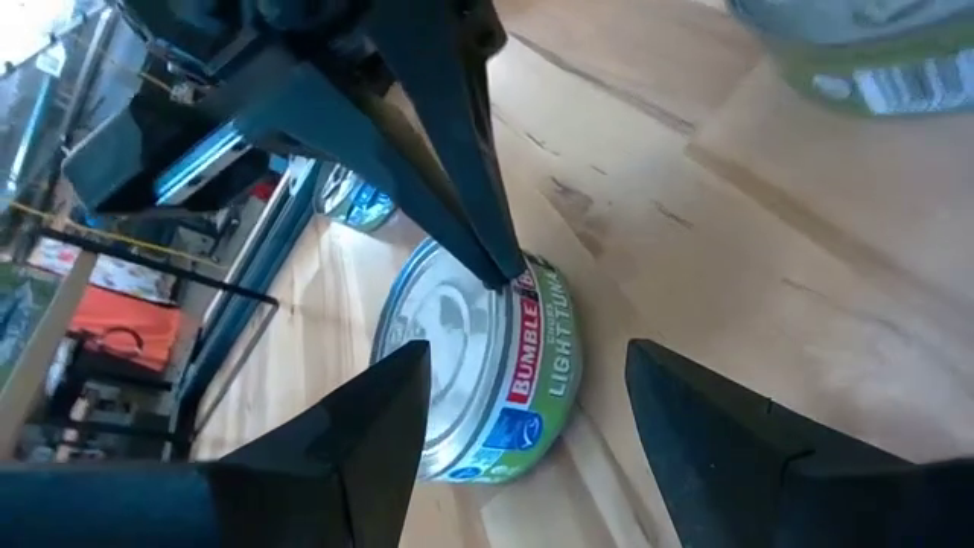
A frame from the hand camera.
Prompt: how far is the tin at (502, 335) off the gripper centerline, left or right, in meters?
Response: 0.007 m left.

